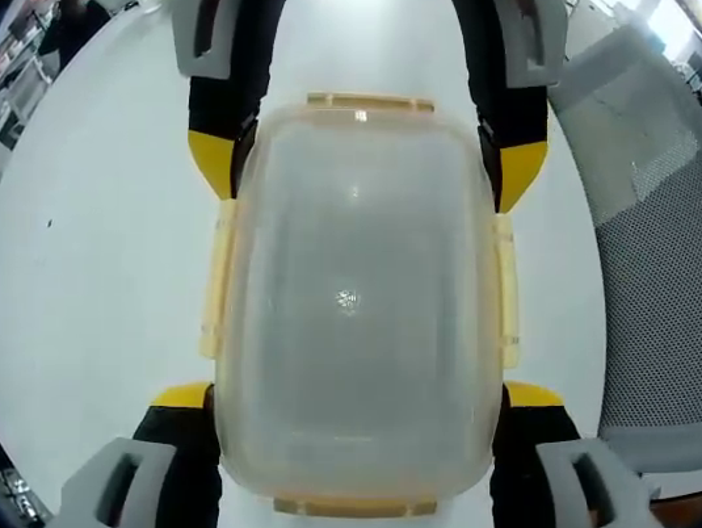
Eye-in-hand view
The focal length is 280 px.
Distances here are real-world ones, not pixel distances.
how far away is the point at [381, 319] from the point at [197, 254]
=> 13.2 centimetres
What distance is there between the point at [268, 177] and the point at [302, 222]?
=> 3.4 centimetres
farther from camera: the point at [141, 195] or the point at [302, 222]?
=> the point at [141, 195]
